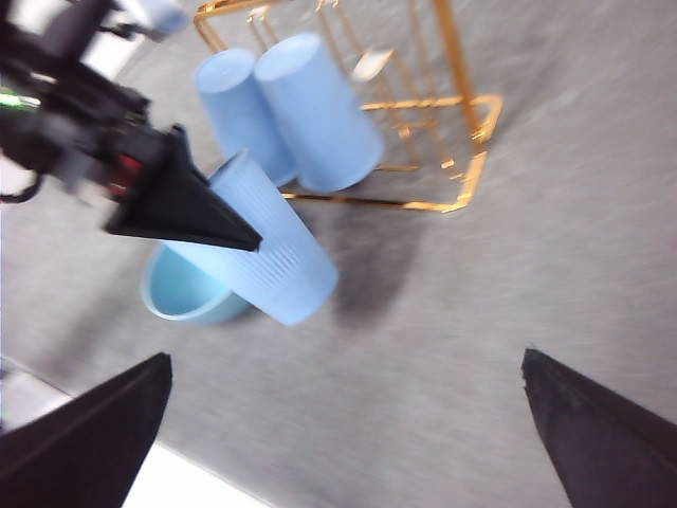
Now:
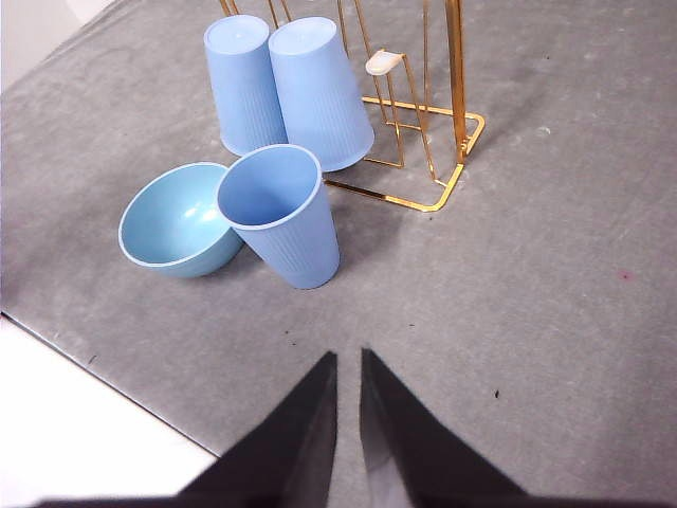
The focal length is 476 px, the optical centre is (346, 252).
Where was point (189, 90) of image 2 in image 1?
[201, 135]
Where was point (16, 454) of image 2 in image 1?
out of view
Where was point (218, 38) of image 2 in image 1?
[206, 78]
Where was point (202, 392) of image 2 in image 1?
[246, 440]
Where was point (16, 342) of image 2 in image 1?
hidden
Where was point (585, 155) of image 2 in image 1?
[616, 116]
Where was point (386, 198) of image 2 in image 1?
[405, 205]
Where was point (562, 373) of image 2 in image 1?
[631, 366]
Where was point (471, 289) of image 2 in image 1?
[511, 287]
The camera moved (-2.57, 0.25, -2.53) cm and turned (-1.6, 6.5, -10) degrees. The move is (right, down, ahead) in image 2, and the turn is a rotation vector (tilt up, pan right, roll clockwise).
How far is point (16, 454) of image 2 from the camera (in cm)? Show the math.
Match in image 1: out of view, so can't triangulate
Estimated depth ≈ 39.4 cm
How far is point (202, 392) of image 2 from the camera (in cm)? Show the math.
Match in image 1: (246, 440)
Lens distortion: small
Corrected for the turn = (246, 440) rotated by (1.6, -6.5, 10) degrees = (158, 406)
Disparity in x = 158 − 202 = -44 px
Pixels from centre = 158 − 346 = -188 px
Depth = (focal length × move right − pixels from centre × move ahead) ÷ disparity = (476 × (-2.57) − (-188) × (-2.53)) ÷ (-44) = (-1223.32 − 475.64) ÷ (-44) = -1698.96 ÷ (-44) = 38.6 cm
